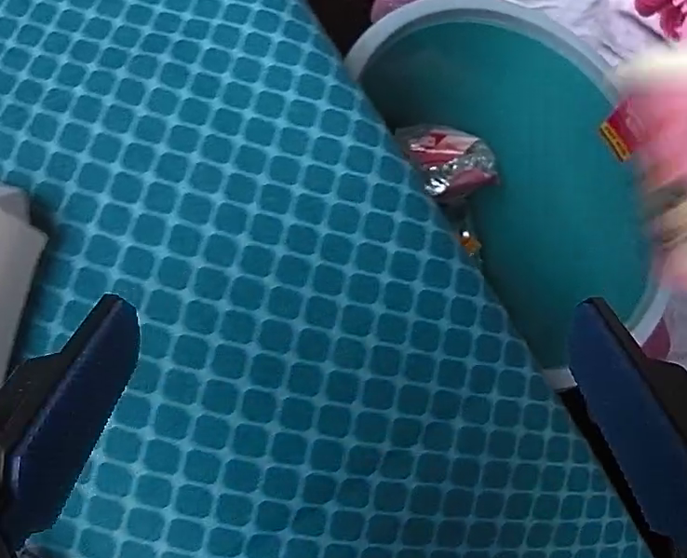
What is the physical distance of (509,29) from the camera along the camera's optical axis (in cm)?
33.4

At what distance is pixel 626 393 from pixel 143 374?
13.5 centimetres

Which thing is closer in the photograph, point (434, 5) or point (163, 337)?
point (163, 337)

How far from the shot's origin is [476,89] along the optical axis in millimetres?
385

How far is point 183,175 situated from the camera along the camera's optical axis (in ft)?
0.614

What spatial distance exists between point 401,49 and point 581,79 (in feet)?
0.437

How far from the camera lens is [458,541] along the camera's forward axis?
0.607 feet

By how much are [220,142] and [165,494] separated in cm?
12.0

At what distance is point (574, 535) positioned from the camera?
19.7cm

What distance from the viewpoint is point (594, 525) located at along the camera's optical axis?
20.0 cm

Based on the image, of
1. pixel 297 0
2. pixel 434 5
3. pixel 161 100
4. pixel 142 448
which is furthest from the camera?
pixel 434 5

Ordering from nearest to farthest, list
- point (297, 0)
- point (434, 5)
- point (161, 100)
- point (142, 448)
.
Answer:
point (142, 448)
point (161, 100)
point (297, 0)
point (434, 5)

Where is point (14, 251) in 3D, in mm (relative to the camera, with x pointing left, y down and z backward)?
(96, -3, -148)

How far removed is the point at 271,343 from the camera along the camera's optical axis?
18.3 centimetres

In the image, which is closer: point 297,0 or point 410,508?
point 410,508

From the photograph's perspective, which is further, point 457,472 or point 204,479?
point 457,472

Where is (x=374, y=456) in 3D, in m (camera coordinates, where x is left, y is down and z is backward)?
(-0.010, 0.060, -0.184)

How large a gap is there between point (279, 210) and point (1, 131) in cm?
10.4

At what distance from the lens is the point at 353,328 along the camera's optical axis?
0.193m

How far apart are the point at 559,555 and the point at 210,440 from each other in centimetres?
13.7

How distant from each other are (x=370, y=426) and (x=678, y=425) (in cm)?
12.1

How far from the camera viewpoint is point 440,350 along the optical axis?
0.653ft

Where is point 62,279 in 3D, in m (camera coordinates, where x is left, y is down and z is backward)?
(0.089, 0.004, -0.168)
